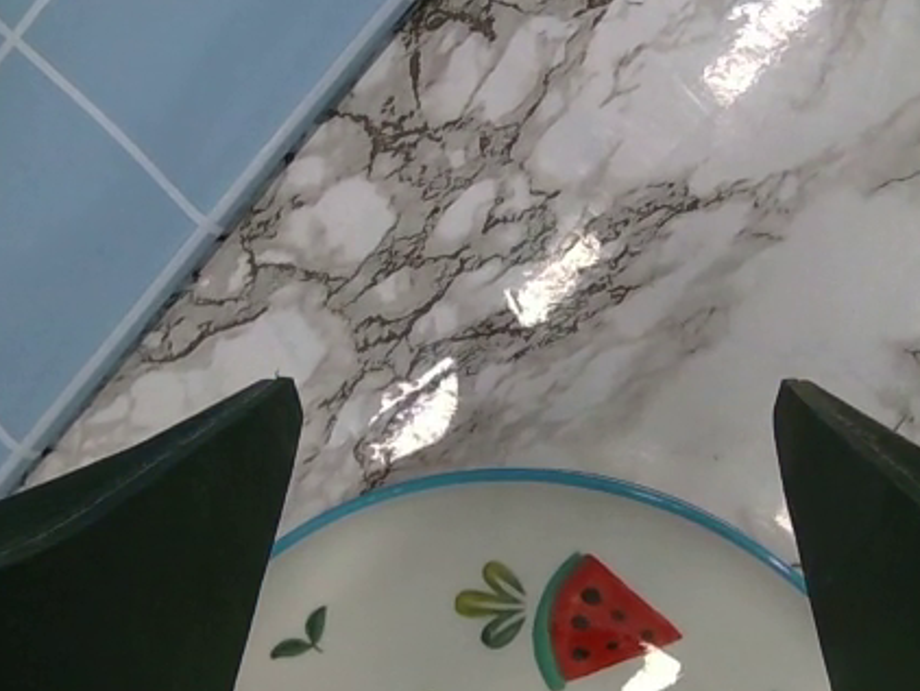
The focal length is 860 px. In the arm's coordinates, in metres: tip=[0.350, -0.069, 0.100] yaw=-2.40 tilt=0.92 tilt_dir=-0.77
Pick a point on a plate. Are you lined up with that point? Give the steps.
Plate: at (493, 637)
Going straight down, the gripper lands at: (573, 375)
Offset right in the image: about -0.020 m
Offset up in the image: about -0.066 m
Image right, in the arm's axes = (cos(yaw), sin(yaw)) = (cos(-2.40), sin(-2.40)) = (-0.737, -0.675)
Image up, in the arm's axes = (-sin(yaw), cos(yaw)) = (0.675, -0.737)
Move = offset right * image right + offset up * image up = -0.020 * (-0.737, -0.675) + (-0.066) * (0.675, -0.737) = (-0.030, 0.062) m
New position = tip + move = (0.350, -0.069) + (-0.030, 0.062) = (0.320, -0.007) m
Distance to move = sqrt((-0.030)^2 + 0.062^2) = 0.069 m
Lined up (within 0.02 m)? 0.069 >= 0.02, so no
